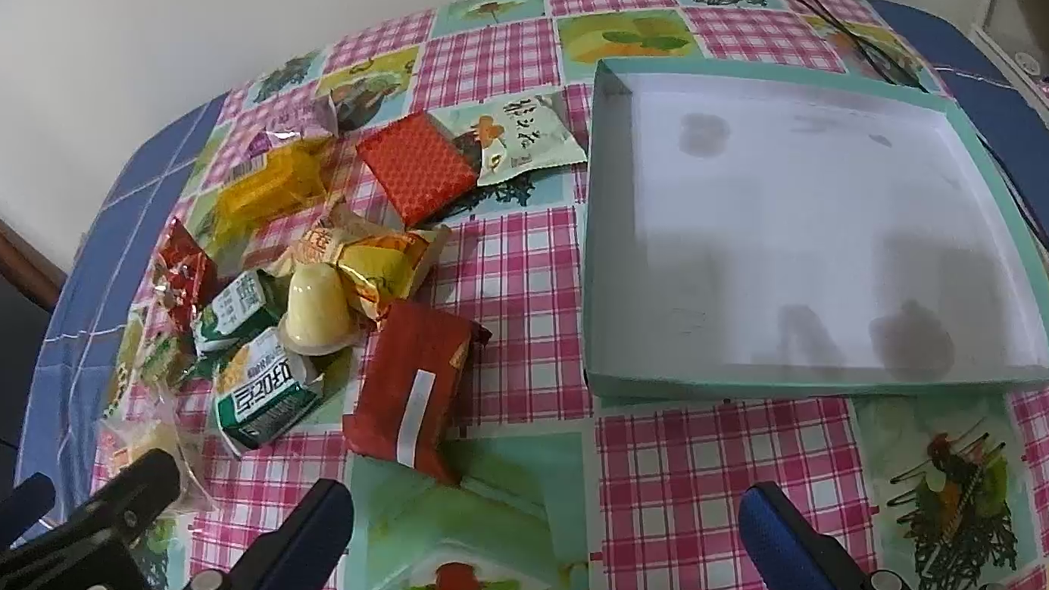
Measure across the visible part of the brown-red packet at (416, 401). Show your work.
Real size ≈ 7.0 cm
Endpoints: (397, 461), (446, 313)
Apparent size = √((446 − 397)² + (461 − 313)²) = 156 px
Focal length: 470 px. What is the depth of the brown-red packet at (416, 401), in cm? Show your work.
Distance from the camera = focal length × real size ÷ apparent size = 470 × 7.0 ÷ 156 = 21.1 cm
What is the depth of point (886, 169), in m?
0.232
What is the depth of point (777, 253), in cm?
22.1
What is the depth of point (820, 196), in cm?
23.1
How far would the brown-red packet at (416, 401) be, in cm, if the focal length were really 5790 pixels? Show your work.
Distance from the camera = focal length × real size ÷ apparent size = 5790 × 7.0 ÷ 156 = 259.8 cm
